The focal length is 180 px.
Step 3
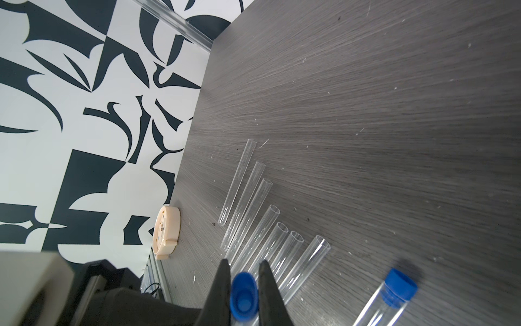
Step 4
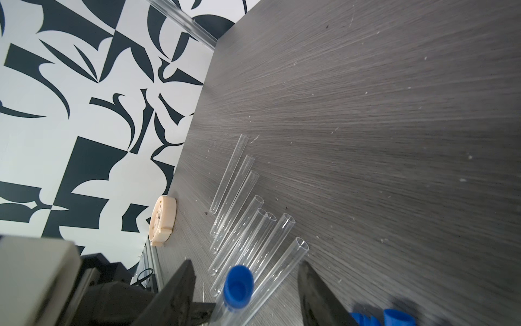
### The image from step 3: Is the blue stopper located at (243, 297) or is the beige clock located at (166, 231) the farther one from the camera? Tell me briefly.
Probably the beige clock.

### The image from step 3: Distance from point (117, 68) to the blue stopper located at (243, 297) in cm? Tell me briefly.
Somewhere around 71.6 centimeters.

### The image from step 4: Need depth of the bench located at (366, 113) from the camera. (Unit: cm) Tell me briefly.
Depth: 17.6 centimeters.

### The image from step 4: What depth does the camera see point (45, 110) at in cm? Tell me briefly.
Around 50.7 centimeters.

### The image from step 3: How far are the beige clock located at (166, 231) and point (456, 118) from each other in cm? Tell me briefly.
Straight line: 55.3 centimeters.

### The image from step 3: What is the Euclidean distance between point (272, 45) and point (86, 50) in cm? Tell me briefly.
About 54.3 centimeters, straight-line.

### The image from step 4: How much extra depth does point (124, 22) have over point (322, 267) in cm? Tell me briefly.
Just about 39.9 centimeters.

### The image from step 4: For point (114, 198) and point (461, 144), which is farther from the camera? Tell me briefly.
Point (114, 198) is further away.

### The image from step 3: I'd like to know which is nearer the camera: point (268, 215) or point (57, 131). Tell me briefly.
Looks like point (268, 215).

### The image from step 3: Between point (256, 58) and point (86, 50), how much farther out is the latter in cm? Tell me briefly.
Depth difference is 13.3 centimeters.

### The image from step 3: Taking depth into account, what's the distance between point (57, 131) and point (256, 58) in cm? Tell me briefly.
My estimate is 57.3 centimeters.

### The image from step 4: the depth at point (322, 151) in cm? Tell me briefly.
It's roughly 20.4 centimeters from the lens.

